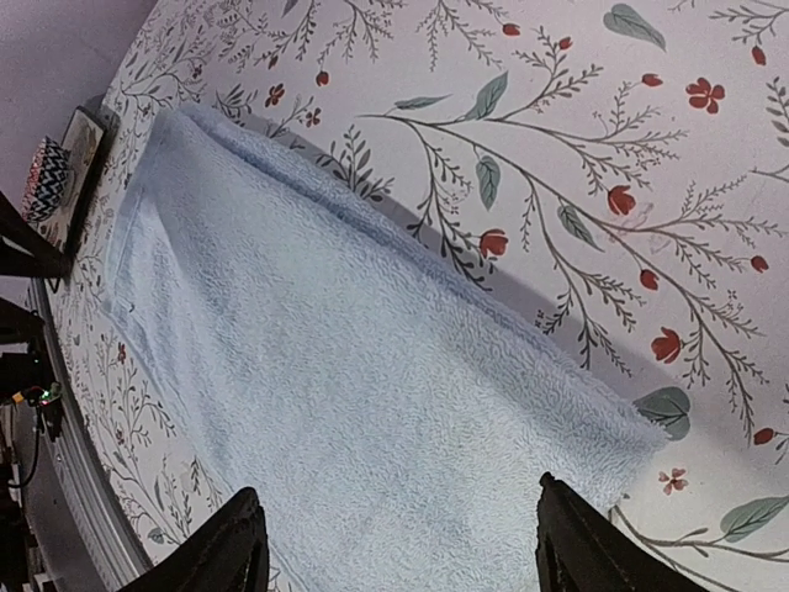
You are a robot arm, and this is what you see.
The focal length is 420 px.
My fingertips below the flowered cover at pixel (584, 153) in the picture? Yes.
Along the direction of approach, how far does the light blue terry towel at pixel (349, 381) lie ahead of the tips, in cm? About 8.0 cm.
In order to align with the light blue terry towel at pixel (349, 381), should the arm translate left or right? From what I can see, left.
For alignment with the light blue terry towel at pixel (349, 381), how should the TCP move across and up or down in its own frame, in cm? Move the gripper 2.1 cm to the left and 2.1 cm down.
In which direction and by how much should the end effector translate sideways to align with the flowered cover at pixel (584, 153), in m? 0.072 m to the right.
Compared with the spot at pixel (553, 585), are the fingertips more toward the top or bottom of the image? The fingertips are closer to the top edge than the spot at pixel (553, 585).
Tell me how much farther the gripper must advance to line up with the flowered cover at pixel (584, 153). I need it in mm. I'd say 93 mm.
